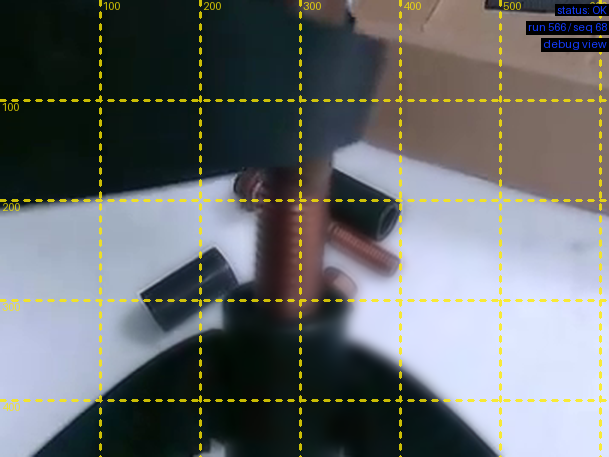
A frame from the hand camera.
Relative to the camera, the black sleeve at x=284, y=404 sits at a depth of 5 inches.
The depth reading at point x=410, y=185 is 13 inches.
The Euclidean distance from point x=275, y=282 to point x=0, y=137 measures 2 inches.
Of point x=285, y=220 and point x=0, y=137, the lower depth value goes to point x=0, y=137.
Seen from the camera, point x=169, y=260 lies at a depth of 12 inches.
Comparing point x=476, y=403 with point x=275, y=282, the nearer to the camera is point x=275, y=282.
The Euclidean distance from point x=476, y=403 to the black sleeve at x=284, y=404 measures 6 inches.
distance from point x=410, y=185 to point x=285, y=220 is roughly 9 inches
